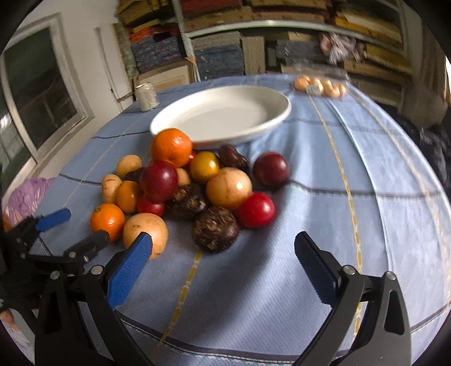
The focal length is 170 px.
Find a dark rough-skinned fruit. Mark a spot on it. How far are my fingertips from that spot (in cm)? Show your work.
Where the fingertips would meet: pixel (224, 233), depth ~ 12.9 cm
Dark rough-skinned fruit: pixel (216, 228), depth ~ 14.0 cm
Forward = object depth - fingertip depth = 14.0 - 12.9 = 1.1 cm
Right of the fingertips ~ -0.7 cm
Down from the fingertips ~ -0.1 cm
Total distance = sqrt(forward**2 + right**2 + down**2) = sqrt(1.1**2 + (-0.7)**2 + (-0.1)**2) = 1.3 cm
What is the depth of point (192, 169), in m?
0.189
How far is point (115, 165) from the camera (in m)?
0.290
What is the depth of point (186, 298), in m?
0.120
